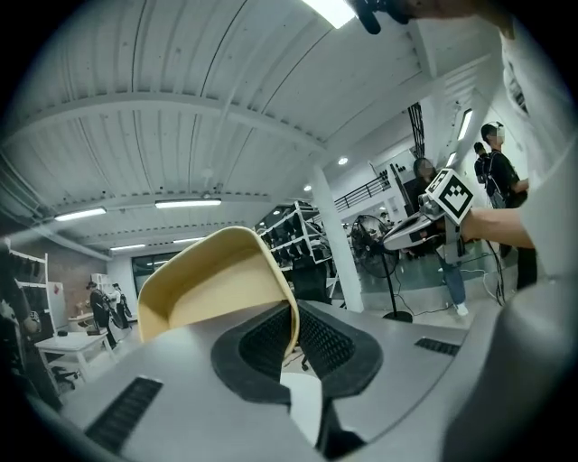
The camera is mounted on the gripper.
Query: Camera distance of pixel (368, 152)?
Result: 6.28 m
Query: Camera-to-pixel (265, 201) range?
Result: 3.56 m
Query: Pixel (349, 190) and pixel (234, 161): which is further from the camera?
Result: Pixel (349, 190)
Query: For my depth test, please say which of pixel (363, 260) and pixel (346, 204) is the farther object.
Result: Pixel (346, 204)
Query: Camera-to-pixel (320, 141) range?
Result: 2.16 m
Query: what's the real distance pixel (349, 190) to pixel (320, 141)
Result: 6.31 m
